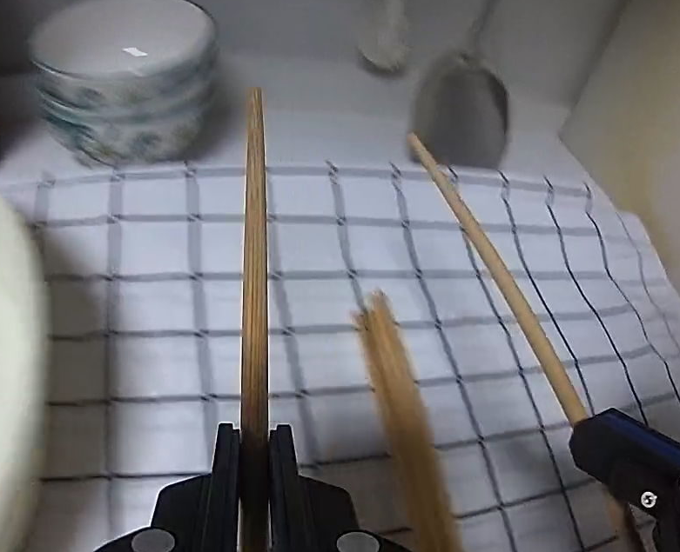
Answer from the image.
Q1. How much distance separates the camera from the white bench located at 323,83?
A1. 450 mm

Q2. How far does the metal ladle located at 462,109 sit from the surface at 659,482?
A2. 326 mm

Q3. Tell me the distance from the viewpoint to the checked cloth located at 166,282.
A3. 292 mm

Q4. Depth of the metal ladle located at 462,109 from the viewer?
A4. 395 mm

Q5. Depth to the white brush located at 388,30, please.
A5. 413 mm

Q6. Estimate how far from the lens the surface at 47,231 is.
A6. 285 mm

